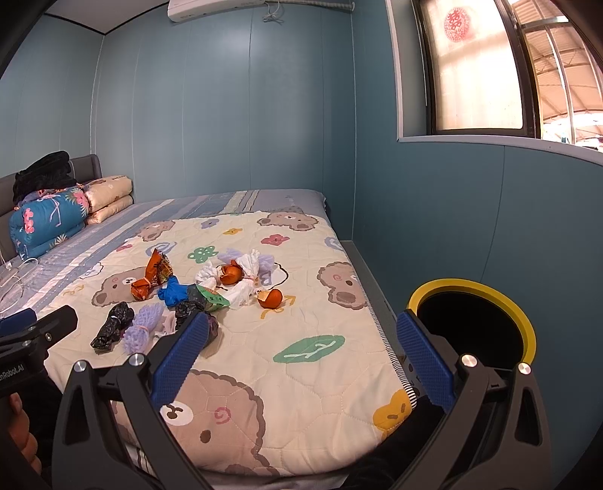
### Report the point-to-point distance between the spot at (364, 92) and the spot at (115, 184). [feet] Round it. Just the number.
7

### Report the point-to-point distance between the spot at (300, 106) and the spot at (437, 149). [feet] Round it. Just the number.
4

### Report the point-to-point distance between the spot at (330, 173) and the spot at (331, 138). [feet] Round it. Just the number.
1

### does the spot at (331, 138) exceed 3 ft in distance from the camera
yes

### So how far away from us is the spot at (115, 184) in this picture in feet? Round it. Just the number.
5

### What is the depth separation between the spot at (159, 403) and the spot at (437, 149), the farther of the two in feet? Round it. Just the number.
2

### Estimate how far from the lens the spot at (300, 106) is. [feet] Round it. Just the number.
5

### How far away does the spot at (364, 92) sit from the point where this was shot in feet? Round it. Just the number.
4

